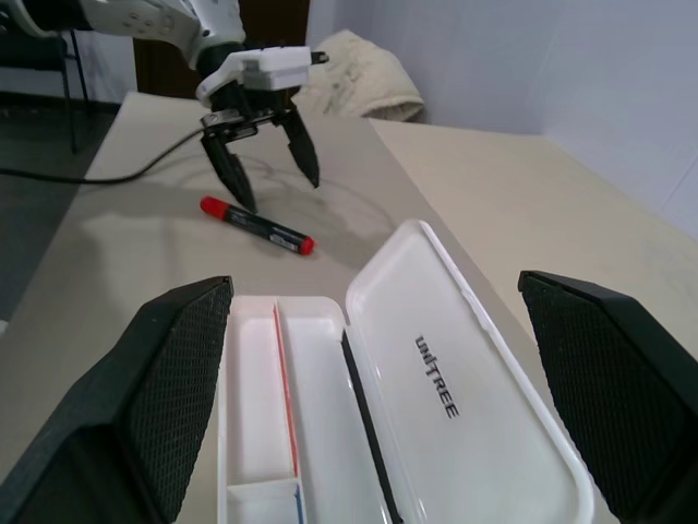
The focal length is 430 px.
Question: distance camera the spot at (x=303, y=472)
In cm, please. Digits only.
Answer: 23.8

Question: Please determine how far apart the spot at (x=279, y=350) and the spot at (x=416, y=317) are. In cm, please. Digits only.
Answer: 10.0

Question: From the viewpoint of this shot, is the spot at (x=316, y=444) under 40 centimetres away? Yes or no?
Answer: yes

Question: The spot at (x=122, y=353) — depth, in cm? Digits only.
Answer: 6.6

Question: what depth is the spot at (x=279, y=350) at
In cm, please. Digits only.
Answer: 30.0

Question: Does the spot at (x=416, y=317) fall at a range of less than 40 centimetres from the camera? Yes or no?
Answer: yes

